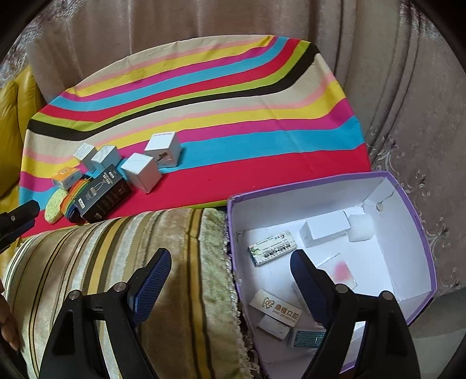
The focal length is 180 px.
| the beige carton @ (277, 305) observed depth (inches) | 8.8 |
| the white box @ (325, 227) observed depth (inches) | 10.3 |
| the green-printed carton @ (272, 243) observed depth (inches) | 10.6 |
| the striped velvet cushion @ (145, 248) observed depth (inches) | 5.5 |
